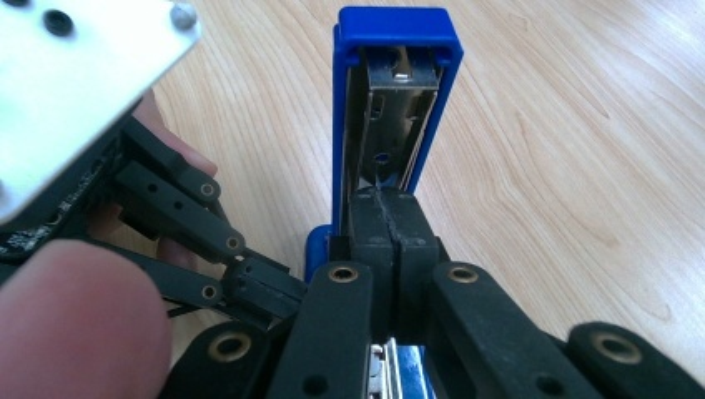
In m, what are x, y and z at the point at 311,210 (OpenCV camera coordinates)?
(-0.022, 0.005, 0.199)

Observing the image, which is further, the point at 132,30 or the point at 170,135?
the point at 170,135

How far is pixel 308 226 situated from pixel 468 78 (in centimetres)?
15.4

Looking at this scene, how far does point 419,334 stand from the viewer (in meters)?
0.081

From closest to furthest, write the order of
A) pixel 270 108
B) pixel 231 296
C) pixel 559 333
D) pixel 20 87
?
1. pixel 20 87
2. pixel 231 296
3. pixel 559 333
4. pixel 270 108

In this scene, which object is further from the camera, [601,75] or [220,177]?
[601,75]

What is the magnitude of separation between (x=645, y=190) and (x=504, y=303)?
21.2 centimetres

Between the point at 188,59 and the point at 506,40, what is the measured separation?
0.757 feet

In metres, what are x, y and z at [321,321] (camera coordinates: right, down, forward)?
(-0.005, 0.020, 0.059)

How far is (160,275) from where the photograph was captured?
117 mm

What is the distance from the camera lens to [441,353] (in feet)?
0.228

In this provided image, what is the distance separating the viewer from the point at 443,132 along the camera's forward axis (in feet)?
0.744

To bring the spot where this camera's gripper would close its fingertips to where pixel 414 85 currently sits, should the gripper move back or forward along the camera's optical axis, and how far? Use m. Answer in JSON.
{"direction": "back", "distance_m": 0.034}

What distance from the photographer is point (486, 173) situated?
0.702ft

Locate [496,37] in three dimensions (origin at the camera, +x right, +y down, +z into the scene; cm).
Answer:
(11.0, -12.3, 27.0)

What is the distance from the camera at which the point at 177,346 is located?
16.4 cm

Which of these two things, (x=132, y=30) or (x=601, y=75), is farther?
(x=601, y=75)

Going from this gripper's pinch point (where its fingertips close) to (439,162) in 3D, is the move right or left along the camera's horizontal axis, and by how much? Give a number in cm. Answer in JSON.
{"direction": "right", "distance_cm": 4.4}

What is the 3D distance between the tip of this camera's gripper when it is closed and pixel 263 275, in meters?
0.054

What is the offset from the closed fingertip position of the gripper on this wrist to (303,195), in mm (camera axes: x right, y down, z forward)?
(-36, -11, 90)

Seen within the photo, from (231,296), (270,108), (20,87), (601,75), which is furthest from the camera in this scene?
(601,75)

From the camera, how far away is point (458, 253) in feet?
0.623

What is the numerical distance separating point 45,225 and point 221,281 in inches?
2.21

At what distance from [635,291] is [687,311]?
24 millimetres

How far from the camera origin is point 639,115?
239mm

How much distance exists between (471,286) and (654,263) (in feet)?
0.612

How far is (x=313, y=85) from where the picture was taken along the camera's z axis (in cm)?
24.1
